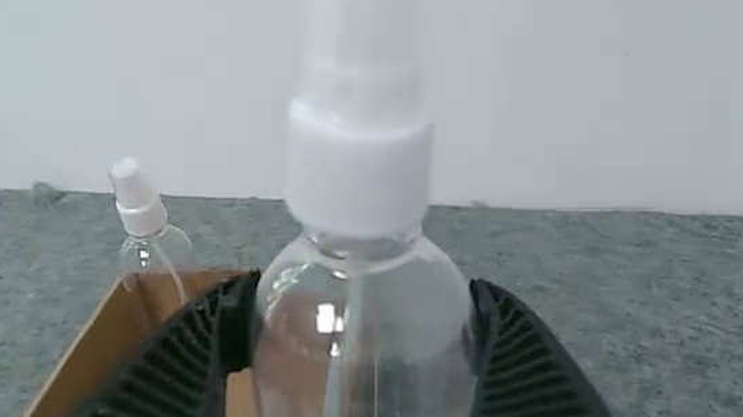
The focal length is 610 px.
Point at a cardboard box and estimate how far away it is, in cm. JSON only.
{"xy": [110, 337], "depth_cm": 35.9}
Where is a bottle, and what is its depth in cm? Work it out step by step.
Position in the image: (155, 250)
Endpoints: (121, 248), (190, 241)
Size in pixels = √((190 − 121)² + (248 − 241)²) = 69 px
Physical size ≈ 3.7 cm
Depth = focal length × physical size / size in pixels = 610 × 3.7 / 69 = 32.7 cm
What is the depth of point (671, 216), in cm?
45.7
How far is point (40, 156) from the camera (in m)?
0.58
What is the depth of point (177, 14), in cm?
47.4
